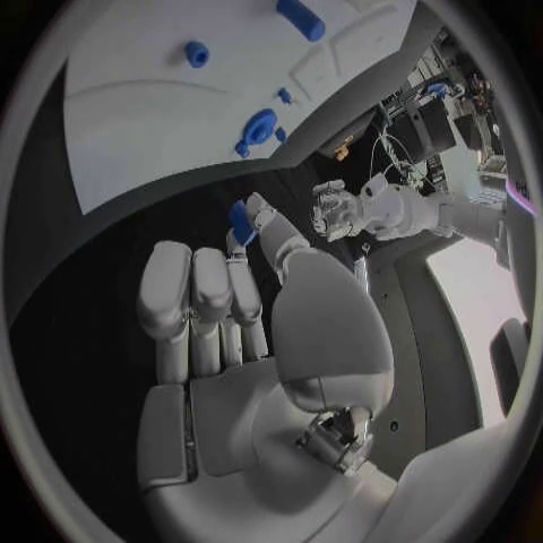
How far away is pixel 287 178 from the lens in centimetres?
151.5

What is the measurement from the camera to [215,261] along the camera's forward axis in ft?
0.235

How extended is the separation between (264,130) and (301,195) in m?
1.612

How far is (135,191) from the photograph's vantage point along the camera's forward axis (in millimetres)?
142

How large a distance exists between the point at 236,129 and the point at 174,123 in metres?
0.103

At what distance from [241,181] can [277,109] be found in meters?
0.819

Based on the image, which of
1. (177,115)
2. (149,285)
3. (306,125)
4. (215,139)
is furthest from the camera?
(306,125)

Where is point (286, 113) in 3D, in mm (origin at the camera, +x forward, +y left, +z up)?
(220, -36, 228)

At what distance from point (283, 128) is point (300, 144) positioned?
0.212m

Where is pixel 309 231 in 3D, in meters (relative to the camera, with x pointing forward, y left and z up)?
(1.562, -0.449, 0.337)

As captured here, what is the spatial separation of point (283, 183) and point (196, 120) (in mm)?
1425

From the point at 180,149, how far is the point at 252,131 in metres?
0.111

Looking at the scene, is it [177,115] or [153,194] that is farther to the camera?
[153,194]

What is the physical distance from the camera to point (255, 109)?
0.544 ft

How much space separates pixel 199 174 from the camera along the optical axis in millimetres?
235

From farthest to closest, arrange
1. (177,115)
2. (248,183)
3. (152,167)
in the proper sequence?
(248,183) → (152,167) → (177,115)

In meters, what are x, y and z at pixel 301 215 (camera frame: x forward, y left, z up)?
(1.528, -0.360, 0.463)

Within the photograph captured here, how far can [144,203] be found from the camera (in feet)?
0.575

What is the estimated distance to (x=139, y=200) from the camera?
163mm

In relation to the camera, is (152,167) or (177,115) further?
(152,167)

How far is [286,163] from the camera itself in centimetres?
56.0

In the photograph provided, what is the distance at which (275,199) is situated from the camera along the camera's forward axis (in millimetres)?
1234
